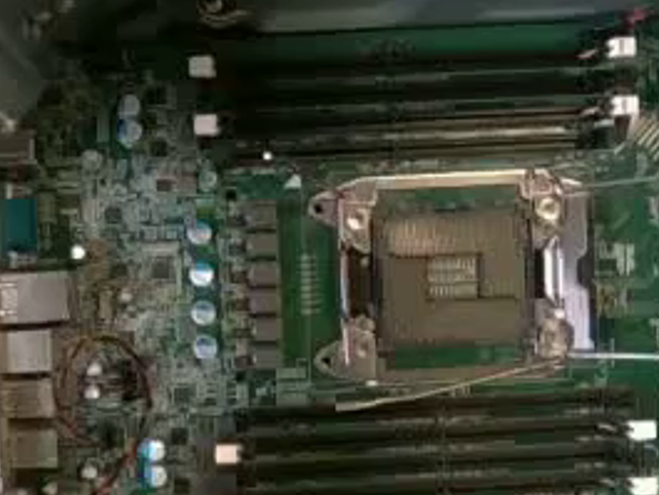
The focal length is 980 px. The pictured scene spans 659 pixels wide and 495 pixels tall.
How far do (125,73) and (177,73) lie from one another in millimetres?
19

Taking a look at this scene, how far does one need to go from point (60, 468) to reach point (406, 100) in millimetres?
184

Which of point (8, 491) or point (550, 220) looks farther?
point (550, 220)

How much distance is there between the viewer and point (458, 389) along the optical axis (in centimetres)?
36.6

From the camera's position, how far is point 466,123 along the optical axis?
1.217ft

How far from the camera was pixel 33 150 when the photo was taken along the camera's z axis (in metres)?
0.350

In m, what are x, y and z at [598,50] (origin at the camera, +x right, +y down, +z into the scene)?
(0.094, -0.069, 0.370)

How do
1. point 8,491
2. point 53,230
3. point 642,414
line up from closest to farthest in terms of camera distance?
1. point 8,491
2. point 53,230
3. point 642,414

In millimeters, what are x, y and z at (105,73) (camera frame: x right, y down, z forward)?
(-82, -63, 356)

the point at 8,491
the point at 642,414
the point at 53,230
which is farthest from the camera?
the point at 642,414

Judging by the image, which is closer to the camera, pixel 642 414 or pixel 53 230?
pixel 53 230

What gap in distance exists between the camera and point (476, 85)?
372mm

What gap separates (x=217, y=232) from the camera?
358 mm

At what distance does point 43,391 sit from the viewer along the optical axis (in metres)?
0.333

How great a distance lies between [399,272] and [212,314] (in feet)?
0.230

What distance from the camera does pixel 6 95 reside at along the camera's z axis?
25.8 centimetres

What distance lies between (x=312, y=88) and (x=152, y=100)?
0.058 metres

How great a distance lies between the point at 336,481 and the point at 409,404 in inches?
1.53

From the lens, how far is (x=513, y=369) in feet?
1.209

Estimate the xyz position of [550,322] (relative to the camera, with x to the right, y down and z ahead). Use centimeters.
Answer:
(8.0, 2.8, 37.0)

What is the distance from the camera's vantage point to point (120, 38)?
0.345 m

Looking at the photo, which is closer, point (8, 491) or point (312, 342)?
point (8, 491)

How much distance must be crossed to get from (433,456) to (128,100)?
0.170 meters
